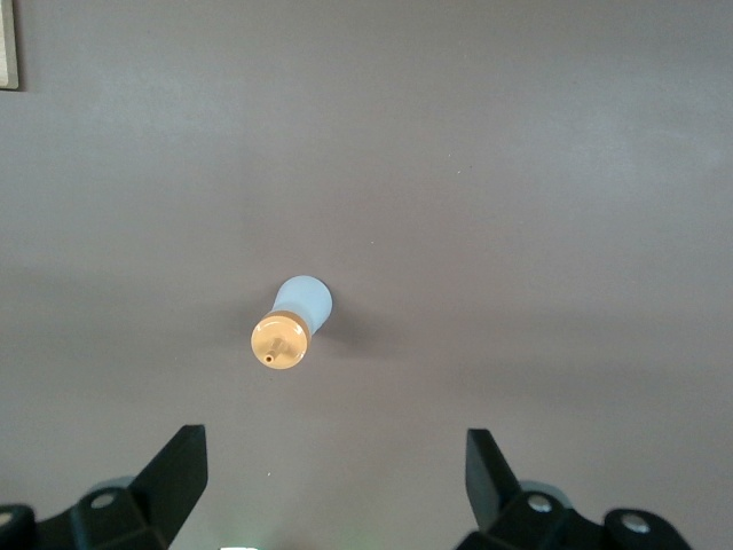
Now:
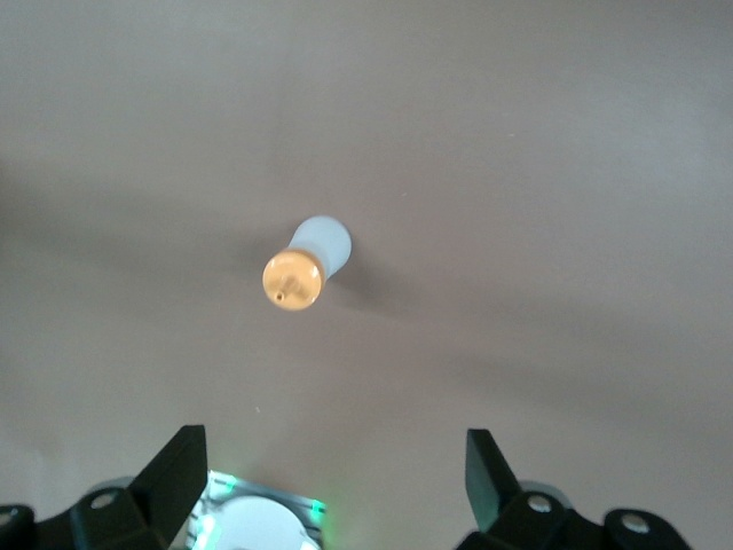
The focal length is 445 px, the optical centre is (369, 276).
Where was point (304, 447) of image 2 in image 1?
[320, 503]
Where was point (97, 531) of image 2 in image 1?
on the gripper
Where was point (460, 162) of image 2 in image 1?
[418, 204]
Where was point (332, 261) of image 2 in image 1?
[315, 316]
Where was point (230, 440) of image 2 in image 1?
[246, 510]
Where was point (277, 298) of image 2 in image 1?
[267, 360]
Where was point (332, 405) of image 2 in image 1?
[341, 455]
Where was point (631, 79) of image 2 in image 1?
[553, 106]
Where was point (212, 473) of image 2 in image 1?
[233, 549]
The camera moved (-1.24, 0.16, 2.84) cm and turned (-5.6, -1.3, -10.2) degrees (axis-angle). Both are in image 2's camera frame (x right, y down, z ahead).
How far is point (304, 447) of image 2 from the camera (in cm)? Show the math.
In image 1: (320, 503)
Lens distortion: small
With the camera's turn undone = (320, 503) rotated by (5.6, 1.3, 10.2) degrees = (298, 440)
Disparity in y = 440 - 447 = -7 px, too small to triangulate
Depth by eye ≈ 62.6 cm
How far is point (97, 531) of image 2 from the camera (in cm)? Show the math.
In image 1: it moves with the camera, so can't triangulate
Depth by eye ≈ 9.5 cm
